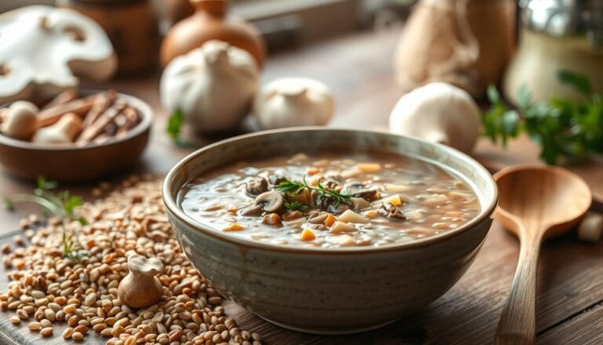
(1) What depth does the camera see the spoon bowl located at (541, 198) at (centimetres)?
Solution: ~67.0 cm
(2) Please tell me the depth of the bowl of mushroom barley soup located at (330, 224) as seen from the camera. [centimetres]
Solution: ~56.1 cm
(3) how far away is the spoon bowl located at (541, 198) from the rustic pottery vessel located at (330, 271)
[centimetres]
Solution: ~20.6 cm
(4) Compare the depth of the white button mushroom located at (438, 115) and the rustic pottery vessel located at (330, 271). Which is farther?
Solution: the white button mushroom
